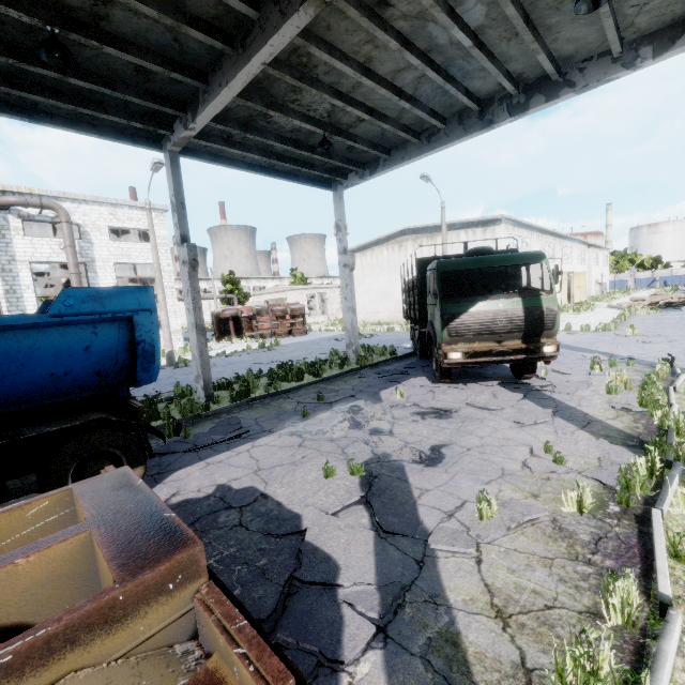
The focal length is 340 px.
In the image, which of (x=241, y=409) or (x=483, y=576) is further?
(x=241, y=409)

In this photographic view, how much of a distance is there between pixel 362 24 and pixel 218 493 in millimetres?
9132

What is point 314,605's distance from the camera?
3.16 metres

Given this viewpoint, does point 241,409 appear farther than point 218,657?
Yes

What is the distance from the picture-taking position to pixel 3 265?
2053 cm

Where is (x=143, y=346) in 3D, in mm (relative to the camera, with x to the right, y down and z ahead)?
(-3082, 58, 5316)

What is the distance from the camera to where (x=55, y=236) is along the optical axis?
32.6 meters

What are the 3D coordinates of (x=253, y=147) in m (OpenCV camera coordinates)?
(-2.94, -6.42, 11.27)

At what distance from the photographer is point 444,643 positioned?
275 cm

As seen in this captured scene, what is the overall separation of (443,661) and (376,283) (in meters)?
33.6

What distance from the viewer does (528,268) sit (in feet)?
32.9

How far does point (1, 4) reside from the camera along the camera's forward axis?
218 inches

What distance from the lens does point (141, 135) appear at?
989 centimetres

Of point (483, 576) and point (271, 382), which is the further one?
point (271, 382)

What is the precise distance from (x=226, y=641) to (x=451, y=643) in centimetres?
224

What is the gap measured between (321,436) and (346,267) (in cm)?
959

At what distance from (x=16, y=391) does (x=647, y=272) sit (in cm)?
10358

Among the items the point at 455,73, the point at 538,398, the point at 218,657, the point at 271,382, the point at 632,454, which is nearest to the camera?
the point at 218,657

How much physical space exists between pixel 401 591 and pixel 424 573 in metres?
0.33

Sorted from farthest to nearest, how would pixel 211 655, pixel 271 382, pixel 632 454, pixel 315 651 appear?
1. pixel 271 382
2. pixel 632 454
3. pixel 315 651
4. pixel 211 655

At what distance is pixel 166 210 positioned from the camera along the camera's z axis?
26797 millimetres

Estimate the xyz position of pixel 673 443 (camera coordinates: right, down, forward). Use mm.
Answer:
(5210, 1591, 5387)

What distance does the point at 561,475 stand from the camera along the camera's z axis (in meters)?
5.00
